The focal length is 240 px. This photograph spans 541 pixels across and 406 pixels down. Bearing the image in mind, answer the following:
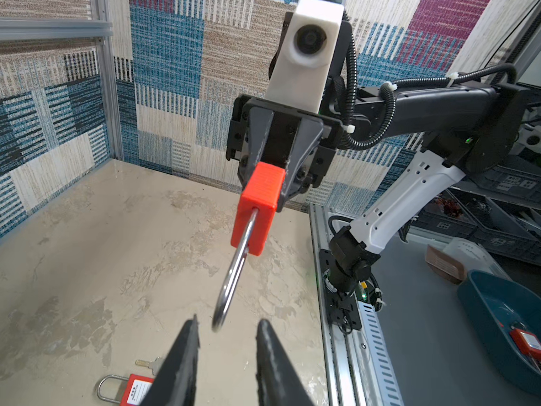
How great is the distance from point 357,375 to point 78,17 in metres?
0.983

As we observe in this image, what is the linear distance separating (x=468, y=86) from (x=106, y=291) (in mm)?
673

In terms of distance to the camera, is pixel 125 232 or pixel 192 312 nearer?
pixel 192 312

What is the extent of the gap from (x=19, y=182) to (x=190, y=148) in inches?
18.42

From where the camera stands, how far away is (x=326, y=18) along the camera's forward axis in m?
0.157

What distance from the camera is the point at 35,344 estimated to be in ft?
1.091

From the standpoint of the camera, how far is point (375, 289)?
0.635 m

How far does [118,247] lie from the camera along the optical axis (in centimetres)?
51.2

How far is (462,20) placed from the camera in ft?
1.957

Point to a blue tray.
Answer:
(510, 330)

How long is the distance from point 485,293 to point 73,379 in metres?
0.946

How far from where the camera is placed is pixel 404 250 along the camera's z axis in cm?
80.9

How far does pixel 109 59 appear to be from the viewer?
0.640 meters

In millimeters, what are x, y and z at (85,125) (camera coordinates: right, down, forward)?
(-566, -222, 640)

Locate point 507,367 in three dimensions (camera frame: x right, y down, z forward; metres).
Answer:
(0.449, 0.297, 0.564)

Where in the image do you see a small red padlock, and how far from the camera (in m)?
(131, 391), 0.324 m

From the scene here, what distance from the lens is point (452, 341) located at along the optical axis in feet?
1.972

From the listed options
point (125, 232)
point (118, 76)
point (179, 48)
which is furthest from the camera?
point (118, 76)

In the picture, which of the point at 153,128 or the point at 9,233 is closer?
the point at 9,233
